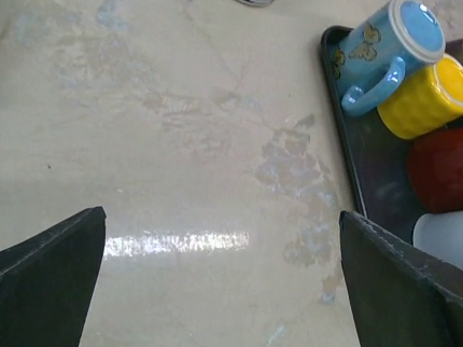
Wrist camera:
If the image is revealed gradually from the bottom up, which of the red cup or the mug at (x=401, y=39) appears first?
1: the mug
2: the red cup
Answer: 2: the red cup
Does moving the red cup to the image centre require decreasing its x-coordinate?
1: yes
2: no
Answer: 1: yes
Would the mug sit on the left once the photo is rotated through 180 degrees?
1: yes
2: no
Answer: 1: yes
